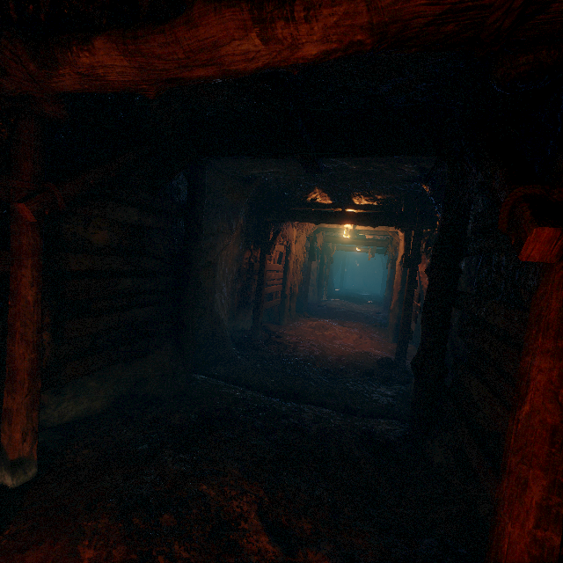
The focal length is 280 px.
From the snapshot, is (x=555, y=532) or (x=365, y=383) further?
(x=365, y=383)

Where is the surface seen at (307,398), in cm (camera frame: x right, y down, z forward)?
(50, 227, 543)

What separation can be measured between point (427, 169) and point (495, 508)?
5174 millimetres

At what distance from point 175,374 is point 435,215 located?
6.84 meters

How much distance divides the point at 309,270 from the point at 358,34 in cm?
1331

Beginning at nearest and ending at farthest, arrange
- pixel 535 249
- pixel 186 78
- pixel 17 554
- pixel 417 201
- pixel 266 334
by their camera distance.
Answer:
pixel 535 249
pixel 186 78
pixel 17 554
pixel 417 201
pixel 266 334

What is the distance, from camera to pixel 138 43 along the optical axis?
1.74 meters

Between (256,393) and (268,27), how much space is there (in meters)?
5.18

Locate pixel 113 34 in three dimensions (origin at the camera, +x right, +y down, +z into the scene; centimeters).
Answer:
(-106, -156, 178)

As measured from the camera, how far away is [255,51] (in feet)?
5.28

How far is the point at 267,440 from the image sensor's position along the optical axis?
3.96 metres

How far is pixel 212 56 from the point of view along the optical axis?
5.51 ft

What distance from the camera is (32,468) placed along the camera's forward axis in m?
2.97

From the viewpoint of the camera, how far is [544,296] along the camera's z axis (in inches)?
55.8

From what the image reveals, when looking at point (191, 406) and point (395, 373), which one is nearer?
point (191, 406)

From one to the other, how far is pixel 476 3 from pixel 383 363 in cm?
707

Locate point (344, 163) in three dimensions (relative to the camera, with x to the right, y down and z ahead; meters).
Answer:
(1.22, -2.29, 5.45)

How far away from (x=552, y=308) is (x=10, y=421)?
4.47 m

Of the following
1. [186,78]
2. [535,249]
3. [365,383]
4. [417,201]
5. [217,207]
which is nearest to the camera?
[535,249]

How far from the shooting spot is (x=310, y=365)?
22.8 feet

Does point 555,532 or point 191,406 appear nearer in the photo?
point 555,532

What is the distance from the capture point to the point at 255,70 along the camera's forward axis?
67.7 inches

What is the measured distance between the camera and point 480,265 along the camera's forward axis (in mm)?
3797
